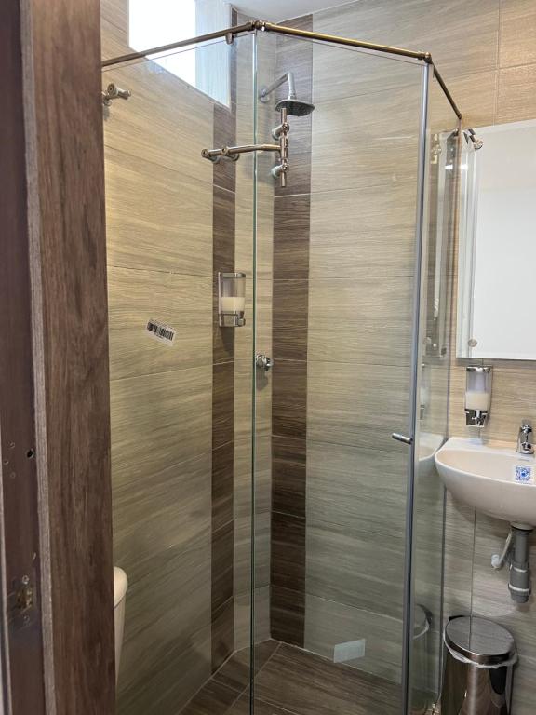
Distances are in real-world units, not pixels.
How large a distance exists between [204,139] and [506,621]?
196cm

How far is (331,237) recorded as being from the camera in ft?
5.82

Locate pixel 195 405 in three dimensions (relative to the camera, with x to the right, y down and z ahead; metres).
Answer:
(-0.23, 0.15, 1.66)

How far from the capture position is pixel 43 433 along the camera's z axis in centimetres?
54

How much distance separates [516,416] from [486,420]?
0.10m

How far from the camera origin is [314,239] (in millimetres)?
1780

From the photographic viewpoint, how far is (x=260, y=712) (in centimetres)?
181

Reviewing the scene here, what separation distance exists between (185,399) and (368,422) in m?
0.64

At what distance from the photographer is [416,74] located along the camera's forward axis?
1.59m

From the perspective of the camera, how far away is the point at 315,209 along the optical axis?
5.79ft

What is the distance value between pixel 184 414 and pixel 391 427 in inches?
27.6

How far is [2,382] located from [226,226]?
119 cm

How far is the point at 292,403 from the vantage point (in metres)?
1.80

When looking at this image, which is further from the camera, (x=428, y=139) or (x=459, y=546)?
(x=459, y=546)

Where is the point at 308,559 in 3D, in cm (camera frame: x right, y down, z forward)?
(15, 75, 191)

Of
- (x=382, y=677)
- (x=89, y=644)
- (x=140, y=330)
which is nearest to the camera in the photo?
(x=89, y=644)

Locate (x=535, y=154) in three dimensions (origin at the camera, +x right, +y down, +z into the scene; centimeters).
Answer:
(90, -68, 172)

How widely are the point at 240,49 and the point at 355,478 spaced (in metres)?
1.43

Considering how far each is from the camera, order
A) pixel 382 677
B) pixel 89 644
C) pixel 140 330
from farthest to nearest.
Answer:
1. pixel 382 677
2. pixel 140 330
3. pixel 89 644

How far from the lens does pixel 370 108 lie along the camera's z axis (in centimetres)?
169

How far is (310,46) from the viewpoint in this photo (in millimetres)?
1580

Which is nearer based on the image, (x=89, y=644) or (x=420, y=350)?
(x=89, y=644)

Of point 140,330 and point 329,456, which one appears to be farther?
point 329,456
